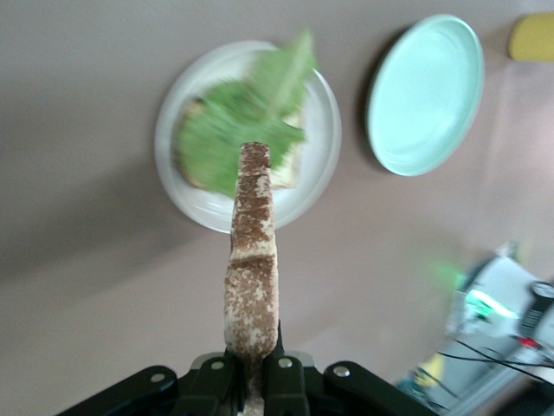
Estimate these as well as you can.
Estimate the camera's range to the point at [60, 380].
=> 382 millimeters
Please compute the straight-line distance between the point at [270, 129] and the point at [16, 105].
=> 212 millimeters
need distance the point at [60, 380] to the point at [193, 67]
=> 377 millimeters
